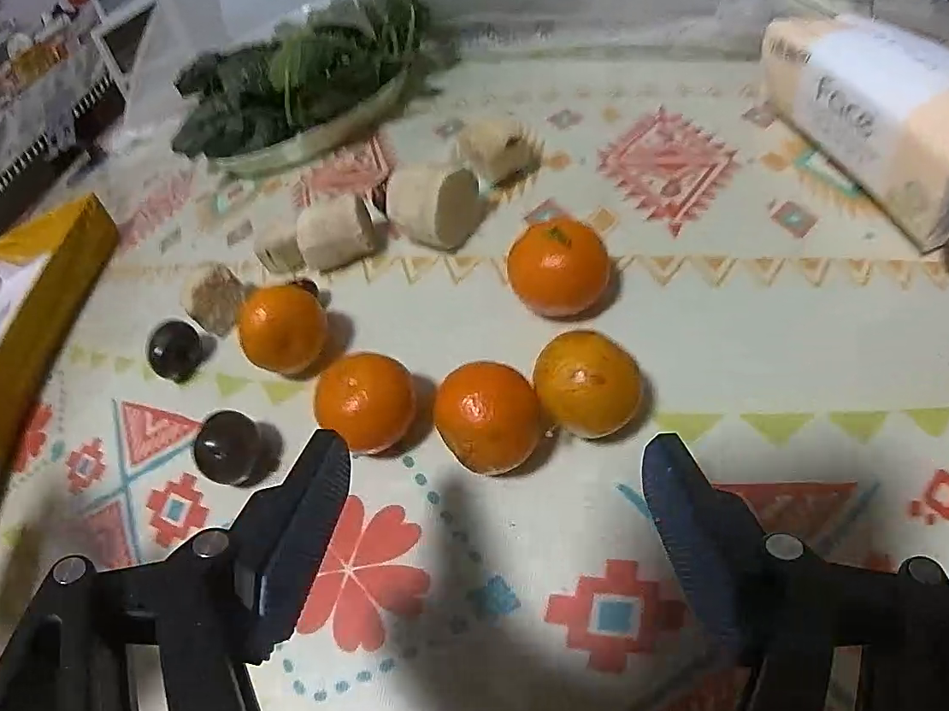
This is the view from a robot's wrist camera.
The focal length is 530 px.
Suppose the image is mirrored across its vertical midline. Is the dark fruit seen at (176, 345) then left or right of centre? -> right
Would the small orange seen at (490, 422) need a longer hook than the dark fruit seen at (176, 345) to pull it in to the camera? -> no
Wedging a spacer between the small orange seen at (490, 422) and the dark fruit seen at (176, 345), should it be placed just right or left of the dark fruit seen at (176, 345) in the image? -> right
